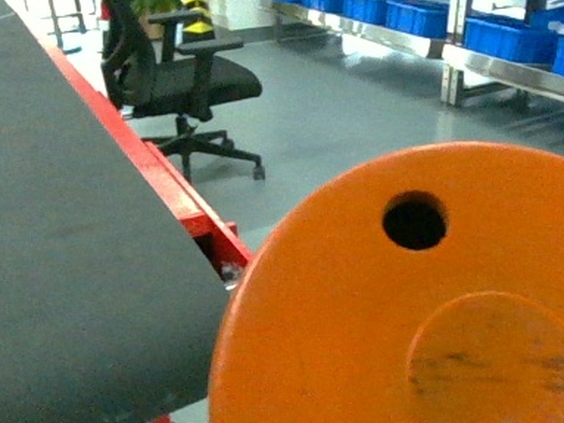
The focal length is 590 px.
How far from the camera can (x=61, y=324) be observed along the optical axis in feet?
1.533

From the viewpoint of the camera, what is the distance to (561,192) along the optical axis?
0.076 metres

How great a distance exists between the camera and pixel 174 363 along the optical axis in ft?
1.519

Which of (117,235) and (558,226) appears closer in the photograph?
(558,226)

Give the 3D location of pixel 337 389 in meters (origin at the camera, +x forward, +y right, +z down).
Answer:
(0.070, 0.007, 0.021)

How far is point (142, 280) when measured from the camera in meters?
0.515

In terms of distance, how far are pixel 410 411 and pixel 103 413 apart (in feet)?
1.374

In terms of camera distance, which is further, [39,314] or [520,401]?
[39,314]

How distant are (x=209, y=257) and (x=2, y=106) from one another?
514 millimetres

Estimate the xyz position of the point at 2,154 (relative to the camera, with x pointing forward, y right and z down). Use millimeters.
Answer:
(781, -347, -71)

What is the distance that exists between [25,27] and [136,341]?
3.927 ft

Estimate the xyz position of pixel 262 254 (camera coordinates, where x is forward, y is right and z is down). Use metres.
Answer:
(0.085, -0.003, 0.006)

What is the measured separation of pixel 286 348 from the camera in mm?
72

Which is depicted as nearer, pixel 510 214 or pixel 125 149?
pixel 510 214

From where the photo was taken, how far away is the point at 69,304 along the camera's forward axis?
0.488m

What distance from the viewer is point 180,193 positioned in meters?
0.666

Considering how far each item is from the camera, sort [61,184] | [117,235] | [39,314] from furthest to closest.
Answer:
[61,184] > [117,235] > [39,314]

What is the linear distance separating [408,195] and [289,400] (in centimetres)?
3.2

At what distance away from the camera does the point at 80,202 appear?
647 mm

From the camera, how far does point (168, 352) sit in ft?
1.519

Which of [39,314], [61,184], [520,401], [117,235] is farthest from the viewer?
[61,184]
